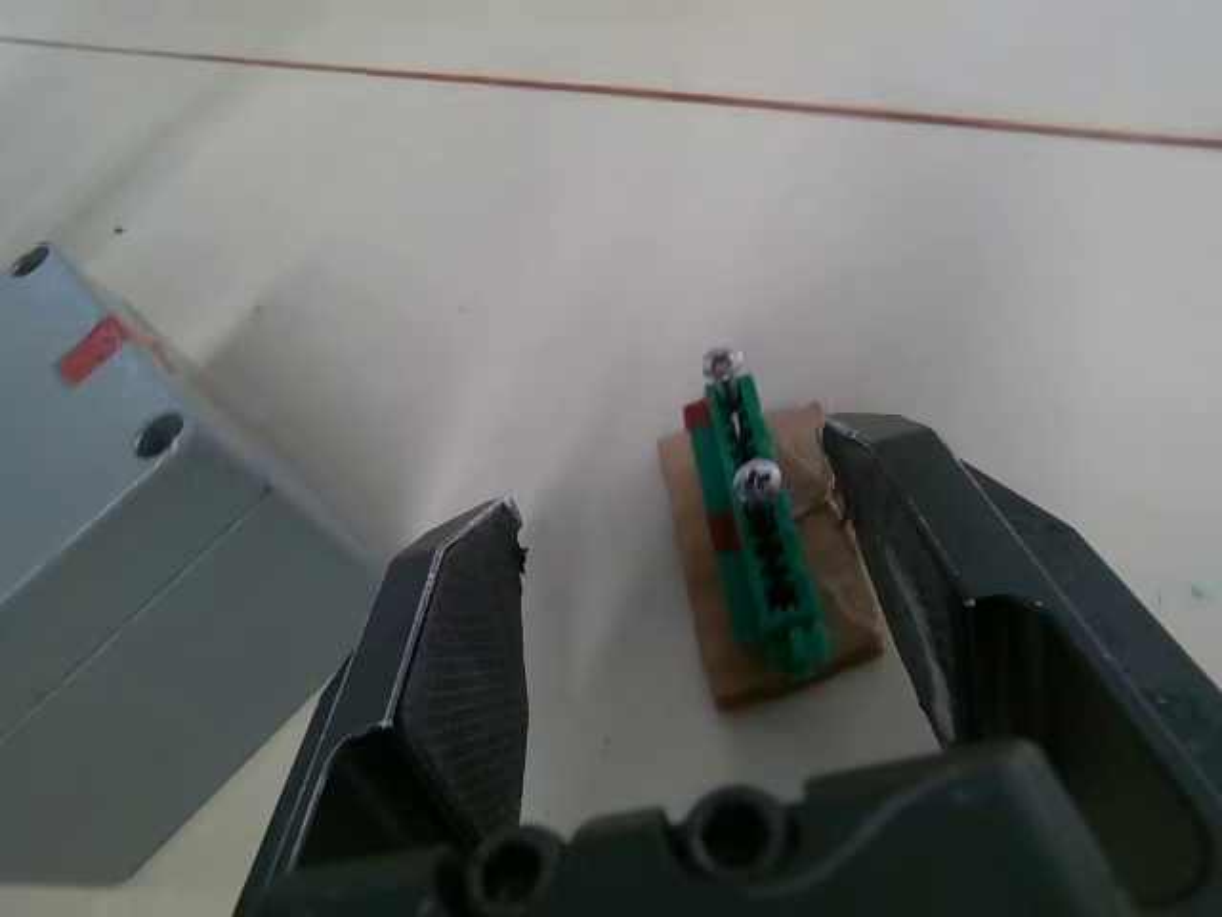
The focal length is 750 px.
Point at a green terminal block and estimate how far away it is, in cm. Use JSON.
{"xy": [757, 543], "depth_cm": 10.1}
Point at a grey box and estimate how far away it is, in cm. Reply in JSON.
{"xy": [188, 593], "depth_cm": 9.6}
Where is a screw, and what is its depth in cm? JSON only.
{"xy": [757, 478], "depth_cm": 10.4}
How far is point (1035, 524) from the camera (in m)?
0.069
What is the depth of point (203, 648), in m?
0.103
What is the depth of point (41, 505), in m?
0.088
